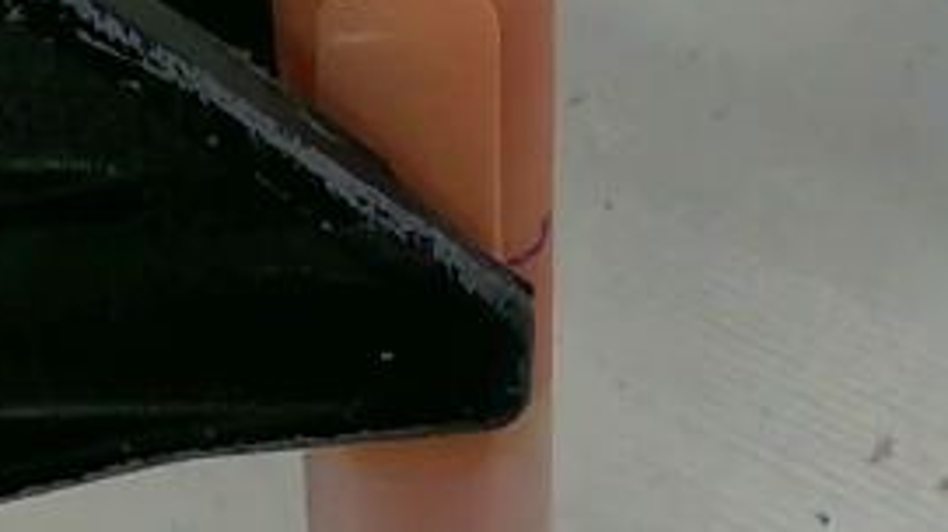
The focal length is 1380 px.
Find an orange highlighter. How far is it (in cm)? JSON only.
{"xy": [411, 22], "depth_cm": 10.6}
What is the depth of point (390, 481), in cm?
12.4
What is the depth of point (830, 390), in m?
0.300
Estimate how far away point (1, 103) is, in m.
0.091
